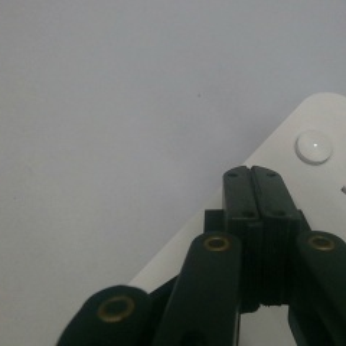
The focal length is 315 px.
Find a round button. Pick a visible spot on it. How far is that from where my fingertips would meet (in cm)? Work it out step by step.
Where the fingertips would meet: at (239, 191), depth ≈ 11.2 cm
Round button: at (313, 146), depth ≈ 12.7 cm
Forward = object depth − fingertip depth = 12.7 − 11.2 = 1.5 cm
Right of the fingertips ≈ 3.1 cm
Down from the fingertips ≈ -1.7 cm
Straight-line distance = √(forward² + right² + down²) = √(1.5² + 3.1² + (-1.7)²) = 3.8 cm
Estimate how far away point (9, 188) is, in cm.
14.7
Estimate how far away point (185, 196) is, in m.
0.15
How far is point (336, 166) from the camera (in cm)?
12.5
